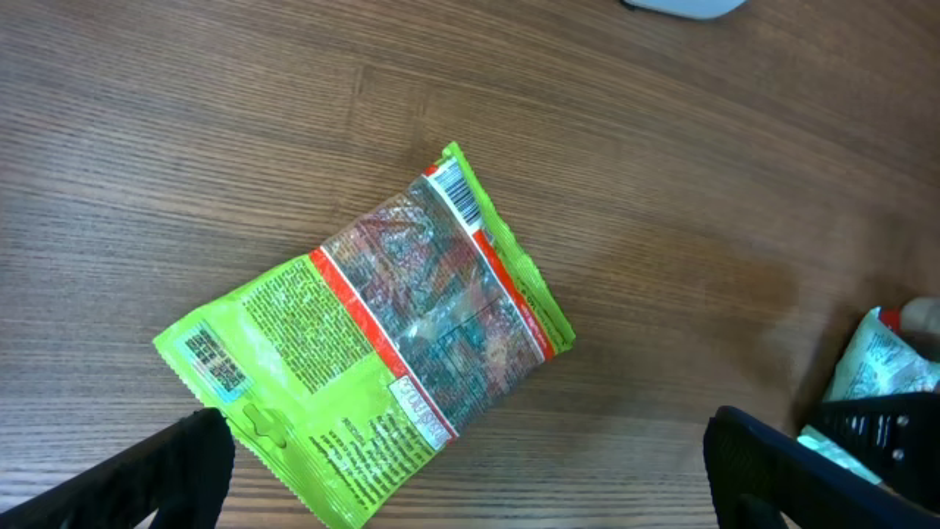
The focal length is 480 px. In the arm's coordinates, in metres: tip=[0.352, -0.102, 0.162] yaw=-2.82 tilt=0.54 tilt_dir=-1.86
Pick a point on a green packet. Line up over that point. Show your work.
Green packet: pixel (357, 353)
Where the gripper would land: (367, 325)
Error right in the picture ≈ -0.005 m
Error up in the picture ≈ -0.015 m
Picture right, in the arm's axes = (cos(yaw), sin(yaw)) = (cos(-2.82), sin(-2.82)) = (-0.949, -0.316)
Picture up, in the arm's axes = (-sin(yaw), cos(yaw)) = (0.316, -0.949)
Move = error right × picture right + error up × picture up = -0.005 × (-0.949, -0.316) + (-0.015) × (0.316, -0.949) = (0.000, 0.016) m
Target = tip + move = (0.352, -0.102) + (0.000, 0.016) = (0.352, -0.086) m
Distance to move = √(0.000² + 0.016²) = 0.016 m
Lined up to begin with (within 0.02 m)? 0.016 < 0.02, so yes
